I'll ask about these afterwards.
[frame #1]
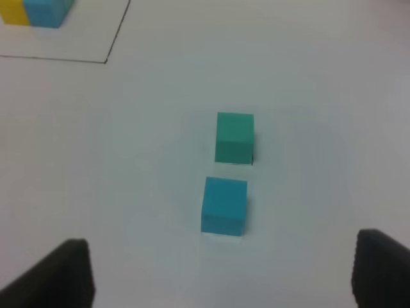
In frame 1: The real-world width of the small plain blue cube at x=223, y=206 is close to 4.1 cm.
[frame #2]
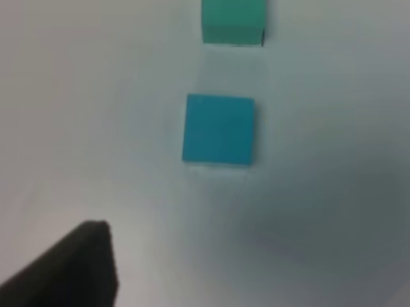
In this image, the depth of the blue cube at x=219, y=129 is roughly 28.0 cm.
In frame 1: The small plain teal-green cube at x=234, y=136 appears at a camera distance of 41.0 cm.
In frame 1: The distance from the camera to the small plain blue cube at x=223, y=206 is 35.8 cm.
